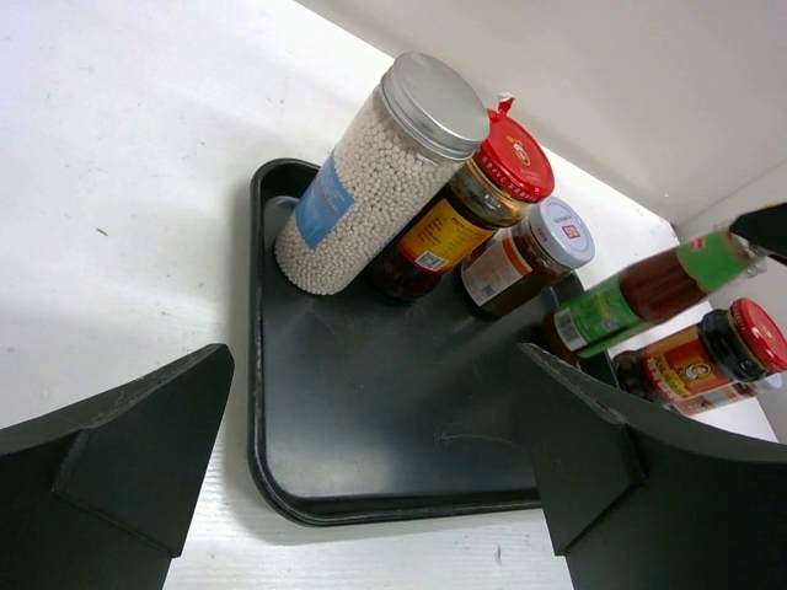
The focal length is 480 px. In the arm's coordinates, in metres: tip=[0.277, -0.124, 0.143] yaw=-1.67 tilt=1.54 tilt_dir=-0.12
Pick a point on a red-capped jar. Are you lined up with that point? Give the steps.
Red-capped jar: pixel (507, 177)
Spot straight below the gripper: (241, 459)
Gap right in the picture ≈ 0.081 m
Gap up in the picture ≈ 0.135 m
Picture right, in the arm's axes = (cos(yaw), sin(yaw)) = (cos(-1.67), sin(-1.67)) = (-0.099, -0.995)
Picture up, in the arm's axes = (-sin(yaw), cos(yaw)) = (0.995, -0.099)
Move = gap right × picture right + gap up × picture up = 0.081 × (-0.099, -0.995) + 0.135 × (0.995, -0.099) = (0.126, -0.094) m
Target = tip + move = (0.277, -0.124) + (0.126, -0.094) = (0.403, -0.218) m
Length of the move = √(0.126² + (-0.094)²) = 0.157 m
Lined up (within 0.02 m)? 0.157 ≥ 0.02, so no
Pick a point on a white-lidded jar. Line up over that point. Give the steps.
White-lidded jar: pixel (422, 122)
Spot straight below the gripper: (241, 459)
Gap right in the picture ≈ 0.014 m
Gap up in the picture ≈ 0.116 m
Picture right, in the arm's axes = (cos(yaw), sin(yaw)) = (cos(-1.67), sin(-1.67)) = (-0.099, -0.995)
Picture up, in the arm's axes = (-sin(yaw), cos(yaw)) = (0.995, -0.099)
Move = gap right × picture right + gap up × picture up = 0.014 × (-0.099, -0.995) + 0.116 × (0.995, -0.099) = (0.114, -0.025) m
Target = tip + move = (0.277, -0.124) + (0.114, -0.025) = (0.391, -0.149) m
Length of the move = √(0.114² + (-0.025)²) = 0.117 m
Already lined up (within 0.02 m)? 0.117 ≥ 0.02, so no
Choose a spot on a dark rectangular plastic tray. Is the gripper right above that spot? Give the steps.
Dark rectangular plastic tray: pixel (381, 420)
Spot straight below the gripper: (241, 459)
Gap right in the picture ≈ 0.089 m
Gap up in the picture ≈ 0.046 m
Picture right, in the arm's axes = (cos(yaw), sin(yaw)) = (cos(-1.67), sin(-1.67)) = (-0.099, -0.995)
Picture up, in the arm's axes = (-sin(yaw), cos(yaw)) = (0.995, -0.099)
Move = gap right × picture right + gap up × picture up = 0.089 × (-0.099, -0.995) + 0.046 × (0.995, -0.099) = (0.037, -0.093) m
Target = tip + move = (0.277, -0.124) + (0.037, -0.093) = (0.314, -0.217) m
Length of the move = √(0.037² + (-0.093)²) = 0.100 m
Lined up (within 0.02 m)? 0.100 ≥ 0.02, so no
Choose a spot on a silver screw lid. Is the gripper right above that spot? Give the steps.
Silver screw lid: pixel (427, 97)
Spot straight below the gripper: (241, 459)
Gap right in the picture ≈ 0.014 m
Gap up in the picture ≈ 0.129 m
Picture right, in the arm's axes = (cos(yaw), sin(yaw)) = (cos(-1.67), sin(-1.67)) = (-0.099, -0.995)
Picture up, in the arm's axes = (-sin(yaw), cos(yaw)) = (0.995, -0.099)
Move = gap right × picture right + gap up × picture up = 0.014 × (-0.099, -0.995) + 0.129 × (0.995, -0.099) = (0.127, -0.027) m
Target = tip + move = (0.277, -0.124) + (0.127, -0.027) = (0.404, -0.151) m
Length of the move = √(0.127² + (-0.027)²) = 0.130 m
Lined up (within 0.02 m)? 0.130 ≥ 0.02, so no
